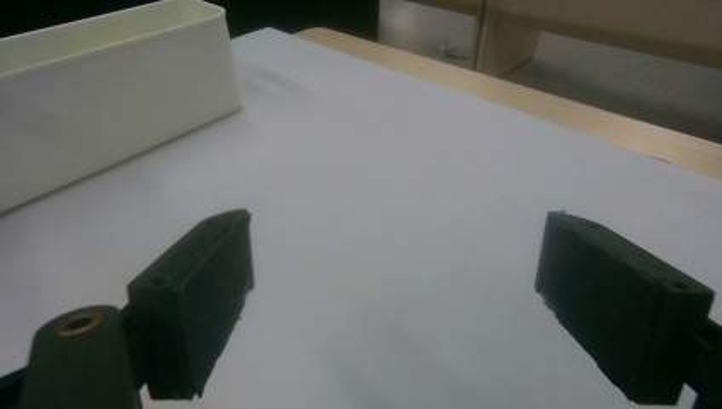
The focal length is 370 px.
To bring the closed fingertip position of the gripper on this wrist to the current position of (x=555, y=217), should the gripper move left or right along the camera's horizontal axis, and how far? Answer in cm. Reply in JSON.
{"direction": "right", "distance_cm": 3.9}

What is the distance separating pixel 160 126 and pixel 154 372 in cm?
32.8

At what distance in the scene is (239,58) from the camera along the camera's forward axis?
1.667 ft

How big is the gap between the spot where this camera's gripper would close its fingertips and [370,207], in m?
0.167

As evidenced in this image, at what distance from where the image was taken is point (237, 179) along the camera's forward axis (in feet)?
1.016

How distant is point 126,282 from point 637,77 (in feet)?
7.997

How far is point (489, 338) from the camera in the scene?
0.655 feet

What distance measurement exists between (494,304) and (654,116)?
196.1 centimetres

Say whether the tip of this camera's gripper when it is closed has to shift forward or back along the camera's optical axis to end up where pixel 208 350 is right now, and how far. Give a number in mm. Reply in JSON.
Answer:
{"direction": "back", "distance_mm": 40}

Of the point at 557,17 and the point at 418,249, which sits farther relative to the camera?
the point at 557,17

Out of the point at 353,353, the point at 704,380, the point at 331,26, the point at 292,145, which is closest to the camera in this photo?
the point at 704,380

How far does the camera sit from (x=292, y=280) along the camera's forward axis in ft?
0.765

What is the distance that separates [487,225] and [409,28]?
2.635 m

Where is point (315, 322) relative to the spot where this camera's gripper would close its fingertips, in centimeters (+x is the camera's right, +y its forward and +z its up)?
(-3.4, 9.8, -6.1)

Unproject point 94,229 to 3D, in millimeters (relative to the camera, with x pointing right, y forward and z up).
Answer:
(-197, 273, -19)

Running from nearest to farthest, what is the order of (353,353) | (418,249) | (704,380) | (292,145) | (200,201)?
(704,380) < (353,353) < (418,249) < (200,201) < (292,145)

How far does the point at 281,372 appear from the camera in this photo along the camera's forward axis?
19.0 cm

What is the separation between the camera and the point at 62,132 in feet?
0.942

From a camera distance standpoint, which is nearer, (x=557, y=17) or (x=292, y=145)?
(x=292, y=145)

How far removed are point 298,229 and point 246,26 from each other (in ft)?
4.146

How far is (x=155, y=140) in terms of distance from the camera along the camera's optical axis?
13.50 inches

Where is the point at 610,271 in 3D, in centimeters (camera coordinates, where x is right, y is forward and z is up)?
(5.0, 7.4, -1.4)

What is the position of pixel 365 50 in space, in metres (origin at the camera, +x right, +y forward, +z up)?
(0.008, 0.571, 0.238)

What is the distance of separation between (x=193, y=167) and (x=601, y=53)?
2.560 metres

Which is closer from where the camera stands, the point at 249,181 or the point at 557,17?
the point at 249,181

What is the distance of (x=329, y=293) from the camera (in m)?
0.224

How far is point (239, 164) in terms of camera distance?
326 millimetres
